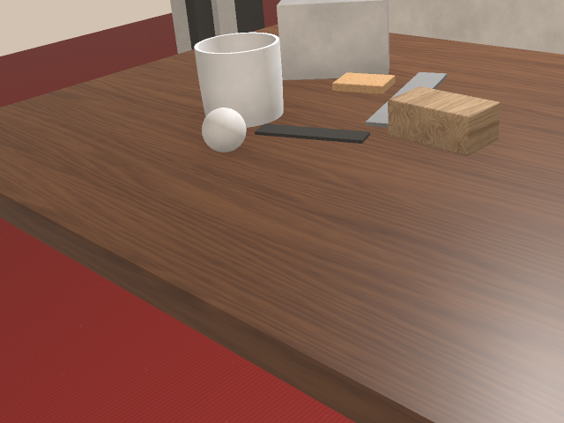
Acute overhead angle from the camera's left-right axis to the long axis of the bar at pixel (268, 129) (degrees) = 24
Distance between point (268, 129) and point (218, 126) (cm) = 7.9
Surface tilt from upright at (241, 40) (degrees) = 0
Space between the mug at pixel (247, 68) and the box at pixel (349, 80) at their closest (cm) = 7.4
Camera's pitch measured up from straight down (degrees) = 64
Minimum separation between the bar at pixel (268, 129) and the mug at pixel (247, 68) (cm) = 0.7
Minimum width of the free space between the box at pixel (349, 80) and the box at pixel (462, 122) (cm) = 10.0
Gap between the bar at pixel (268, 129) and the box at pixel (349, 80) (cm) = 12.4
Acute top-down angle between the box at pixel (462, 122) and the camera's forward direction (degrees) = 41
